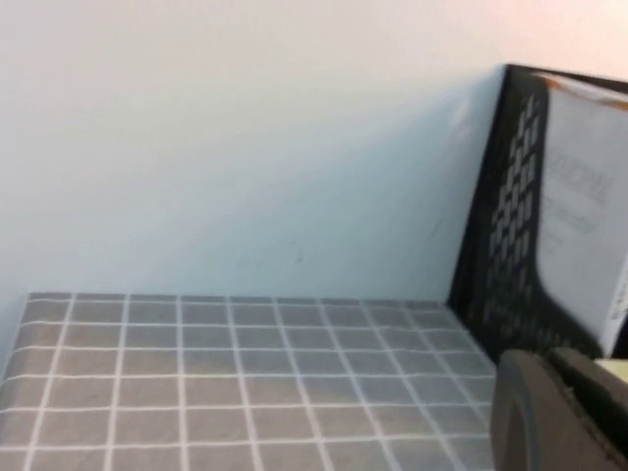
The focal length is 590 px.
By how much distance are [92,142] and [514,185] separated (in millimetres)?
394

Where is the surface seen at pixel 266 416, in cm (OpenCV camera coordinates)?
(-3.4, 13.6, 46.7)

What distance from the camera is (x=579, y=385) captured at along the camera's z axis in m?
0.094

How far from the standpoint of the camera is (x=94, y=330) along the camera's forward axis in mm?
545

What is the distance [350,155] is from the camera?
59.9cm

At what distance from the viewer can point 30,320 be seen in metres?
0.543

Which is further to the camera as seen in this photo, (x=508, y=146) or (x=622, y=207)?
(x=508, y=146)

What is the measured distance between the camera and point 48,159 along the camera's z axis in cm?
53.6

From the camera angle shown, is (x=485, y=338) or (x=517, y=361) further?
(x=485, y=338)

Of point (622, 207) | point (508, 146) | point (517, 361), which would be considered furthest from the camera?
point (508, 146)

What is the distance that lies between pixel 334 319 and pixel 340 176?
0.151 metres

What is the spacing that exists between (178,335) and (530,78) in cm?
40.5

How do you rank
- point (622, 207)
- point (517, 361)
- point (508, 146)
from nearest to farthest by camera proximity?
point (517, 361) → point (622, 207) → point (508, 146)

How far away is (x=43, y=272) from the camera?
580 mm

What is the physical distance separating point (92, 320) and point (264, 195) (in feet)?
0.661

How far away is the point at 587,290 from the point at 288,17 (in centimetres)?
33.9

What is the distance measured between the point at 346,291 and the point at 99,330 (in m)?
0.265

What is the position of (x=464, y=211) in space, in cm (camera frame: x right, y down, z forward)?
(17.1, -3.5, 65.6)

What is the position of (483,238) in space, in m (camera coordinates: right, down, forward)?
(0.181, -0.005, 0.622)

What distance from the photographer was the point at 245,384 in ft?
1.644

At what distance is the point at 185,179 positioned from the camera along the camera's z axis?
1.873 ft

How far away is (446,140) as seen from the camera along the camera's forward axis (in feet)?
2.018
